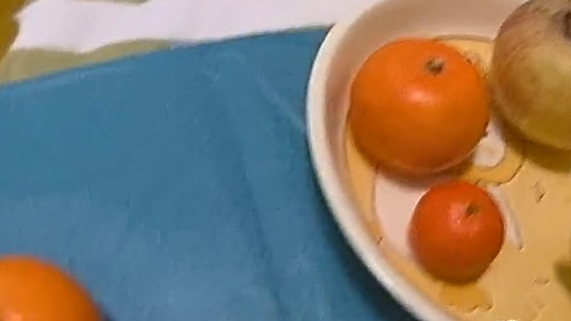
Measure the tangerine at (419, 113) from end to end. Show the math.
Real span ≈ 5.4 cm
Opposite edges: (419, 38), (419, 176)
Span in pixels = 176 - 38 = 138 px
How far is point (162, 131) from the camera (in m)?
0.25
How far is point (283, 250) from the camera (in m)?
0.22
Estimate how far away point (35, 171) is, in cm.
23.4
